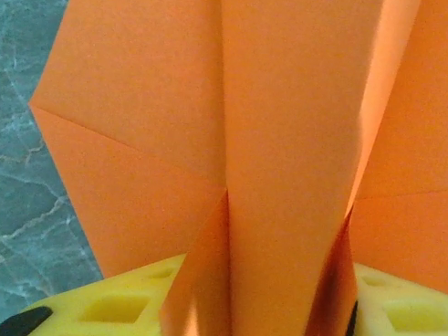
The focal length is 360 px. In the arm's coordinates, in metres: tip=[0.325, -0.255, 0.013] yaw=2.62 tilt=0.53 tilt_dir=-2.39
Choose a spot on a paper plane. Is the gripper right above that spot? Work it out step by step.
Paper plane: at (286, 112)
Going straight down, the gripper lands at: (267, 282)
Error right in the picture ~ 0.003 m
Error up in the picture ~ 0.043 m
Picture right, in the arm's axes = (cos(yaw), sin(yaw)) = (cos(2.62), sin(2.62)) = (-0.867, 0.498)
Picture up, in the arm's axes = (-sin(yaw), cos(yaw)) = (-0.498, -0.867)
Move = error right * picture right + error up * picture up = 0.003 * (-0.867, 0.498) + 0.043 * (-0.498, -0.867) = (-0.024, -0.036) m
Goal = tip + move = (0.325, -0.255) + (-0.024, -0.036) = (0.301, -0.291) m
Length of the move = sqrt((-0.024)**2 + (-0.036)**2) = 0.043 m
Lined up (within 0.02 m)? 0.043 >= 0.02, so no
